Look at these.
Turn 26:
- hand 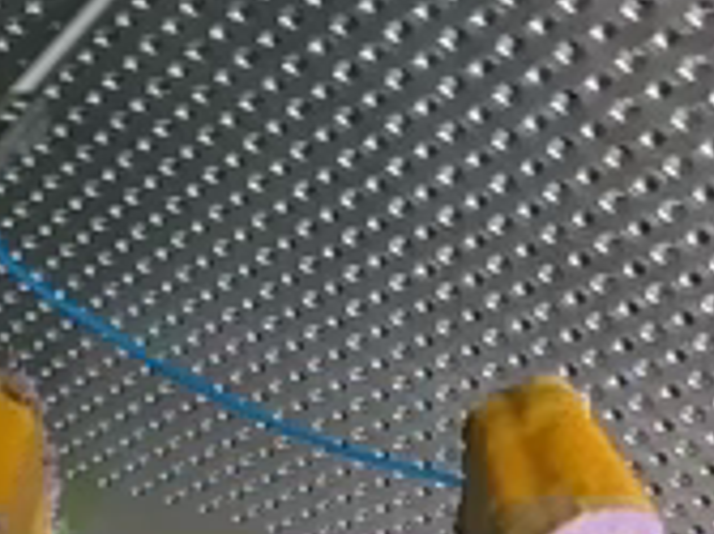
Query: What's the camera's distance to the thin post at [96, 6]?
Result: Maybe 43.7 cm.
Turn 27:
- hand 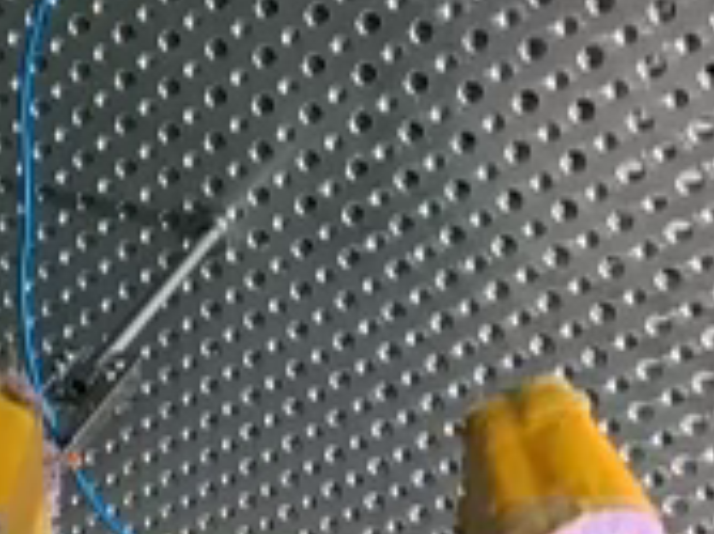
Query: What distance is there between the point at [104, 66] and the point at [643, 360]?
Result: Roughly 24.1 cm in a straight line.
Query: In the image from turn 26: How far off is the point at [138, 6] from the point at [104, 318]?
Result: It comes to 18.3 cm.
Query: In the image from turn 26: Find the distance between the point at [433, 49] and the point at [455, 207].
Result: approx 7.0 cm
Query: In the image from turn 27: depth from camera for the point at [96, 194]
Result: Estimated at 54.4 cm.
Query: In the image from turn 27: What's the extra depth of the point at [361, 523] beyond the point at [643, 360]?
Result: Approximately 8.0 cm.
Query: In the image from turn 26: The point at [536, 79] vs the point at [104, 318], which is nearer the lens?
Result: Should be the point at [536, 79].
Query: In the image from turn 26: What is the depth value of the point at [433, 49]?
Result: Maybe 46.1 cm.
